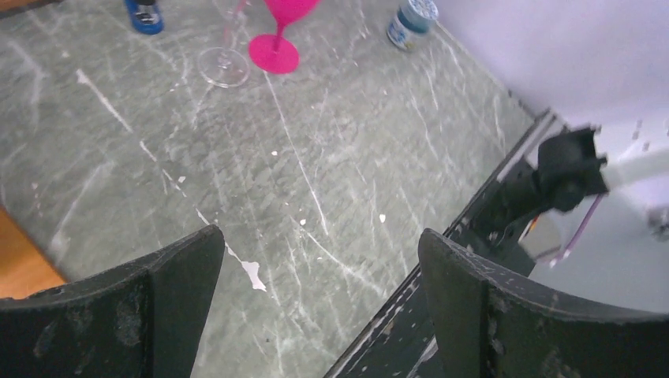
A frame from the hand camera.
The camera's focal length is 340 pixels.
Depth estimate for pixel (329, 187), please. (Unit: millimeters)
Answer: 430 mm.
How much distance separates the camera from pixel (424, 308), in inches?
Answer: 15.9 in.
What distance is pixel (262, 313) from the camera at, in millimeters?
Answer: 341 mm.
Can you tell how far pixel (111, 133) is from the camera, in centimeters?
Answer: 36.4 cm.
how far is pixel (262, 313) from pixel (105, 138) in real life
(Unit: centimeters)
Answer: 24.9 cm.
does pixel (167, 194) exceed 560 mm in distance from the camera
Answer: No.
